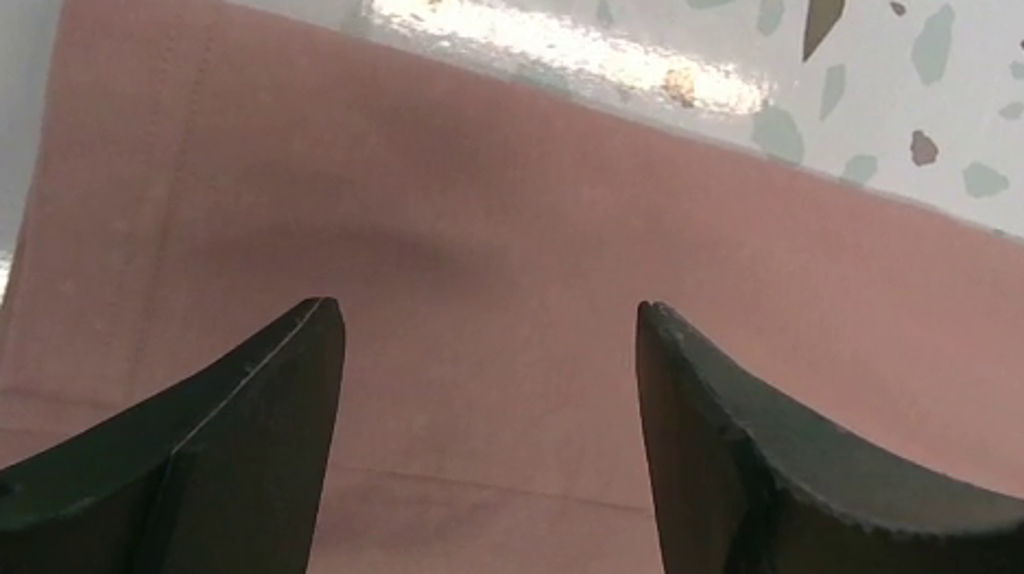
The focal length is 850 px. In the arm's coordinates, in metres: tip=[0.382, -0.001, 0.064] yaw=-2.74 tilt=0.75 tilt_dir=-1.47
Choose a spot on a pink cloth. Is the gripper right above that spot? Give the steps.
Pink cloth: at (245, 162)
Spot straight below the gripper: (433, 249)
Error right in the picture ≈ -0.041 m
Error up in the picture ≈ 0.022 m
Picture right, in the arm's axes = (cos(yaw), sin(yaw)) = (cos(-2.74), sin(-2.74)) = (-0.920, -0.391)
Picture up, in the arm's axes = (-sin(yaw), cos(yaw)) = (0.391, -0.920)
Move = error right · picture right + error up · picture up = -0.041 · (-0.920, -0.391) + 0.022 · (0.391, -0.920) = (0.046, -0.004) m
Target = tip + move = (0.382, -0.001) + (0.046, -0.004) = (0.428, -0.005) m
Distance to move = √(0.046² + (-0.004)²) = 0.046 m
Lined up (within 0.02 m)? 0.046 ≥ 0.02, so no
